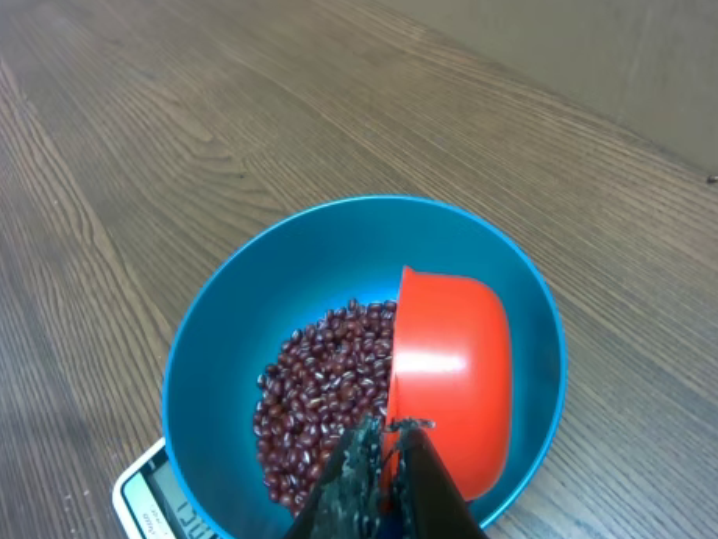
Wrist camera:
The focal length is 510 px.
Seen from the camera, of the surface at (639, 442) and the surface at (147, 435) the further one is the surface at (147, 435).
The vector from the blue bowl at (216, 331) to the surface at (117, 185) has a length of 11.2 inches.
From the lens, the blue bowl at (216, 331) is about 9.9 inches away.
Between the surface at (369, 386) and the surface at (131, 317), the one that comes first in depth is the surface at (369, 386).
